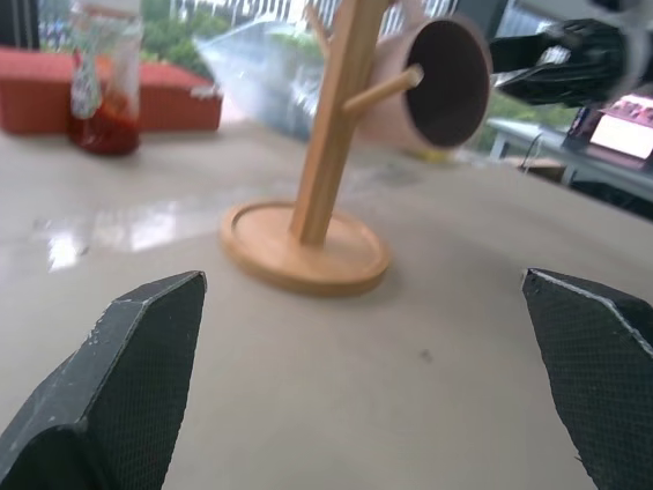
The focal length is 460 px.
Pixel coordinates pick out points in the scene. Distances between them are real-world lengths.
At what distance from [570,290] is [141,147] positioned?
42.9 centimetres

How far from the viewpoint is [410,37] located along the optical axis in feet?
0.85

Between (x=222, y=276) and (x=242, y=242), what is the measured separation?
0.04 metres

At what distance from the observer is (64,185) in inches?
12.77

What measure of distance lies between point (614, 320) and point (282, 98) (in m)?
0.56

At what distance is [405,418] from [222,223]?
18.4 centimetres

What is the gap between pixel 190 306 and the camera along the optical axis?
9.1cm

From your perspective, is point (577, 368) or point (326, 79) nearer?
point (577, 368)

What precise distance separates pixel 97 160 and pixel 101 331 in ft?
1.18

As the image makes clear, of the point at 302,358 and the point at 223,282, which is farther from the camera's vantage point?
the point at 223,282

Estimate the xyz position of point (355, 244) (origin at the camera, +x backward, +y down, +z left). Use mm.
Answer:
(-349, -1, -22)

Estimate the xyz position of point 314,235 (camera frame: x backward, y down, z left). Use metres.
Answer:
(-0.328, -0.007, 0.008)

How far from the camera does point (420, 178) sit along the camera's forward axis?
58.2cm

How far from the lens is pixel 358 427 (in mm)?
198

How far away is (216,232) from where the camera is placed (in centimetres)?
32.1

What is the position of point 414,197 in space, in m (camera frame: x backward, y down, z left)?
(-0.512, -0.054, -0.098)

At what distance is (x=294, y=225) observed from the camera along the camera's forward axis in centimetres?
33.2

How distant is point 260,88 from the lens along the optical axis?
1.926 feet

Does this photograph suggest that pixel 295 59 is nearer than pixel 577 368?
No

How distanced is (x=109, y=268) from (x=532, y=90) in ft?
1.00

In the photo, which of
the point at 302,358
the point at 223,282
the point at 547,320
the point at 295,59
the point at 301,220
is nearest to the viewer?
the point at 547,320

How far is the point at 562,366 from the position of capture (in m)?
0.08

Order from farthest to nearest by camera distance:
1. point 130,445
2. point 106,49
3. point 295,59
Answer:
point 295,59, point 106,49, point 130,445
